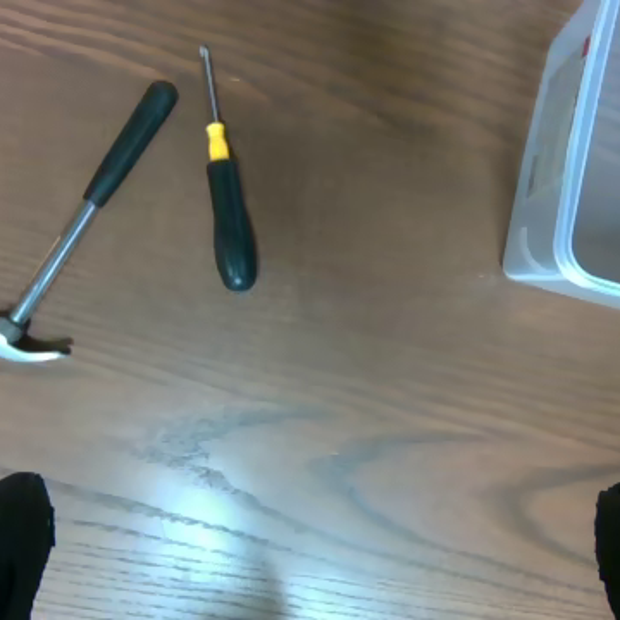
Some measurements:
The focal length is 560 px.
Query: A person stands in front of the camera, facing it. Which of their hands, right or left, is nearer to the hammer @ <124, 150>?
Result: Right
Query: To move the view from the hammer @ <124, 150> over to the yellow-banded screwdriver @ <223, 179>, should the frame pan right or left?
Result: Right
